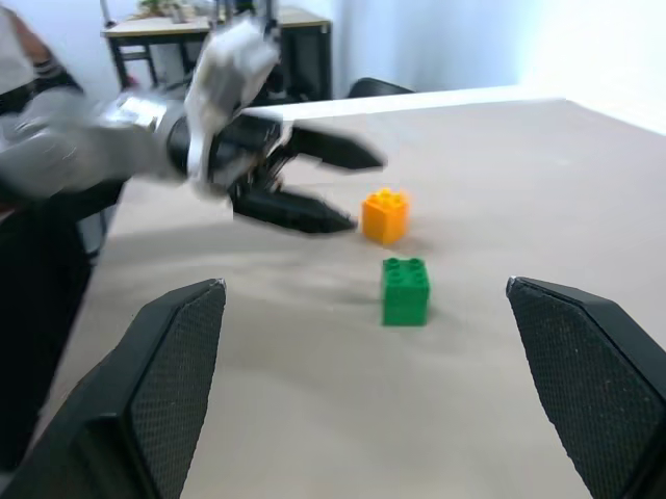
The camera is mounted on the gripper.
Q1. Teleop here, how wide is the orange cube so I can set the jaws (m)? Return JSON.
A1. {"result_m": 0.044}

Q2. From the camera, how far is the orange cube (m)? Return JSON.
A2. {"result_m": 0.361}

